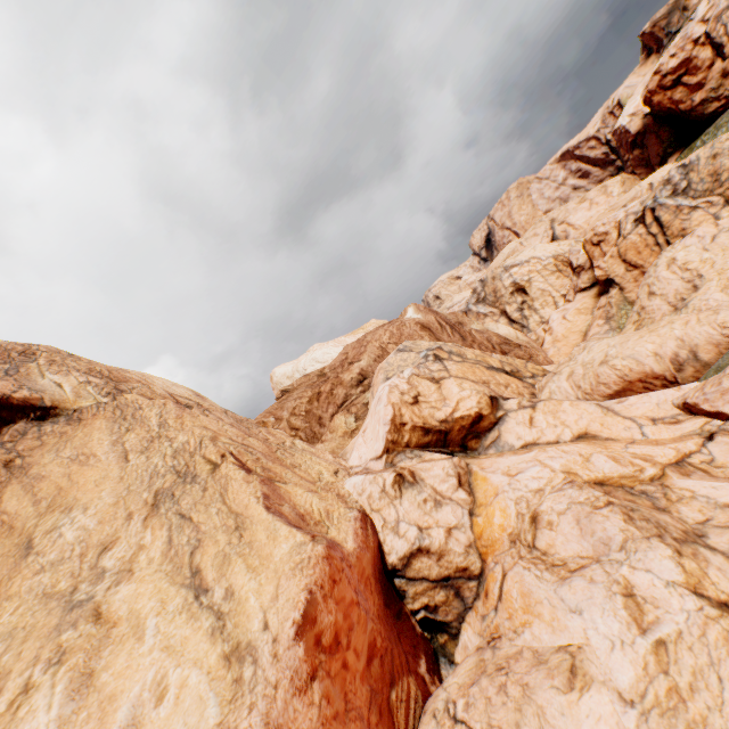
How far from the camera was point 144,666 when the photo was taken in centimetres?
580

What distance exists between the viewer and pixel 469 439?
46.2ft

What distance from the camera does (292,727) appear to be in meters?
5.52

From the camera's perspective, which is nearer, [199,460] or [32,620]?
[32,620]

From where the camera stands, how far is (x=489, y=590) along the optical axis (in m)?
9.84

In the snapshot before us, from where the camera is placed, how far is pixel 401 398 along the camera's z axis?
14312mm

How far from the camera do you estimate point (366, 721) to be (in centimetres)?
714

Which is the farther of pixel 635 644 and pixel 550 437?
pixel 550 437

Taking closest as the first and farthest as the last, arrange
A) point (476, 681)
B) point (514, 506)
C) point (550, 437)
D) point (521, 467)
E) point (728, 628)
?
point (728, 628)
point (476, 681)
point (514, 506)
point (521, 467)
point (550, 437)

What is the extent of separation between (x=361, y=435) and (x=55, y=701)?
1226cm

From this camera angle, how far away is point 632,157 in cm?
6538

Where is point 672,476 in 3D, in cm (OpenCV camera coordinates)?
(763, 278, 903)

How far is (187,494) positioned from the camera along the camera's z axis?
9.16 meters

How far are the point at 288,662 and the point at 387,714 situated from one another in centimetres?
395

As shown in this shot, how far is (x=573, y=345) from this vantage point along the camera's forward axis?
32562mm

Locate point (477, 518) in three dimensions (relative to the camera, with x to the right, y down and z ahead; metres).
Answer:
(3.44, 4.68, 11.06)

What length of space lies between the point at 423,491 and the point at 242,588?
6.78m

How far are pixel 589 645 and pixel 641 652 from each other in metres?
0.88

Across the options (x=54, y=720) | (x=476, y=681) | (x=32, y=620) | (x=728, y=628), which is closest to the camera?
(x=54, y=720)

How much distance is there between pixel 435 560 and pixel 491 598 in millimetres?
1694

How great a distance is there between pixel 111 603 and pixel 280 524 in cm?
324

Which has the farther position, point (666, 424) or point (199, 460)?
point (666, 424)

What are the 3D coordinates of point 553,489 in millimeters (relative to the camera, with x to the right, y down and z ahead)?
(4990, 3302, 9648)
